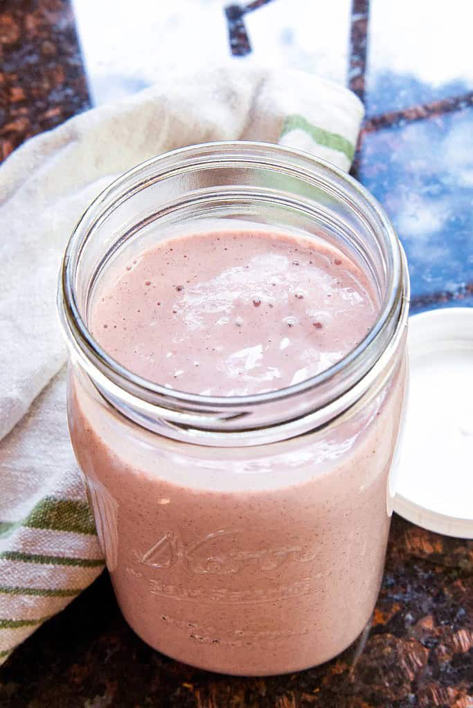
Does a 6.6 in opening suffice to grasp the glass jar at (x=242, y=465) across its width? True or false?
true

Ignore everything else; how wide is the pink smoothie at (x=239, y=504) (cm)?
8.0 cm

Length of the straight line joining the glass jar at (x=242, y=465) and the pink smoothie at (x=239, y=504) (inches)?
0.4 in

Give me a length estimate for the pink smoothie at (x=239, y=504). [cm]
11.4 cm

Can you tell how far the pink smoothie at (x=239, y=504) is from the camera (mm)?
346 mm

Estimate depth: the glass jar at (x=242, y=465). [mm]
344 mm

